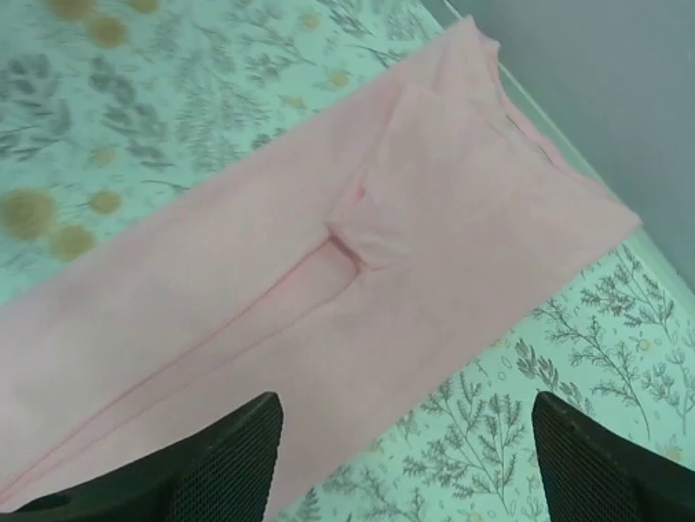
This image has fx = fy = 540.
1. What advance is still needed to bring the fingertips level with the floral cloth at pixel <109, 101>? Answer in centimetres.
32.2
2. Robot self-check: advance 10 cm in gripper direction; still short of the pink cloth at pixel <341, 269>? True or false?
true
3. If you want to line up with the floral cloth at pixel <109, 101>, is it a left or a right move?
left
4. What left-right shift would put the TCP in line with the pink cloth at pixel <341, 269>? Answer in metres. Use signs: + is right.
-0.053
